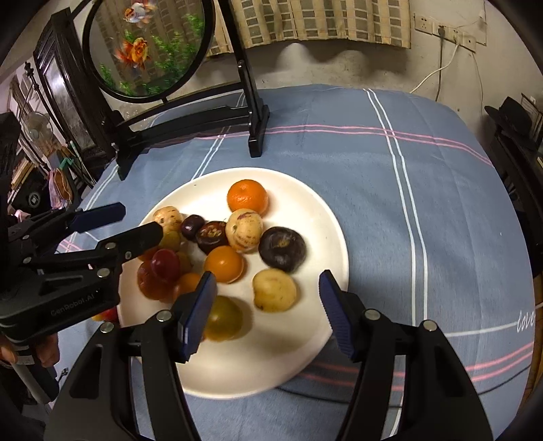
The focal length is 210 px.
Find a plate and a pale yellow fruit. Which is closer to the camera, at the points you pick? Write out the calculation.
Plate: pixel (305, 204), depth ≈ 21.5 cm
Pale yellow fruit: pixel (274, 290), depth ≈ 15.6 cm
Compare the depths: 15.6 < 21.5
Closer: pale yellow fruit
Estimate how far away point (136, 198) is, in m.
0.326
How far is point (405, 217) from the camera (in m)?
0.193
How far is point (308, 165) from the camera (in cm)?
27.5
